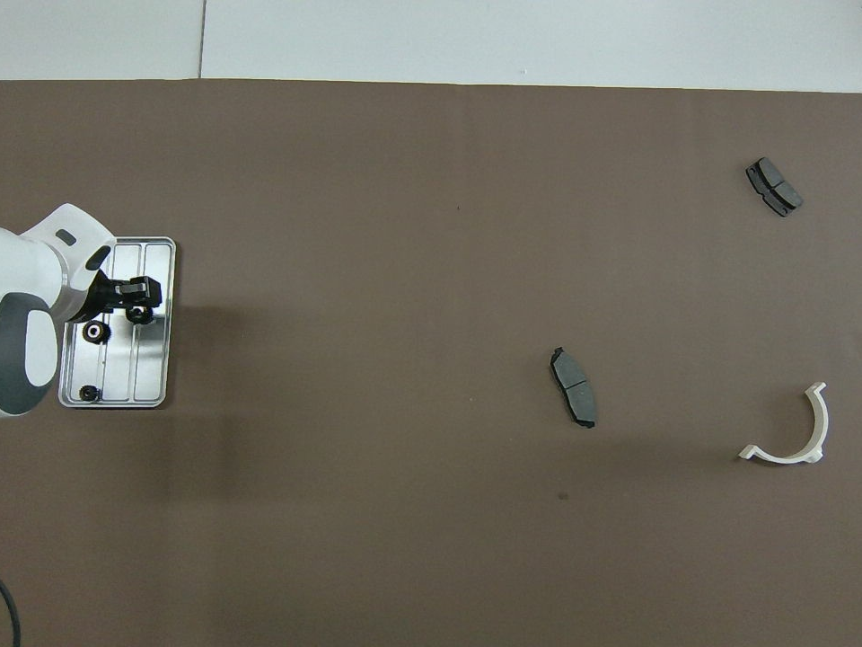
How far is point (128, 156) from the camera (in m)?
0.91
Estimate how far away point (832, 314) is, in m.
0.89
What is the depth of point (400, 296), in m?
0.89
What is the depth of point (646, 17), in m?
0.96
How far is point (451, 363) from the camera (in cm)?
86.9
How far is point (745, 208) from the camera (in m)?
0.90
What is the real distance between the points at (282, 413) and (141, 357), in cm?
21.2
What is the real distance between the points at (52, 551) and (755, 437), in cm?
96.9
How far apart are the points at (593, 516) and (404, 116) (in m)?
0.64
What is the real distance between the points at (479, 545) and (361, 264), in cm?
42.7
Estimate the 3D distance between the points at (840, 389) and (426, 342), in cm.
59.0
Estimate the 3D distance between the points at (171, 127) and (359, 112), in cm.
28.2
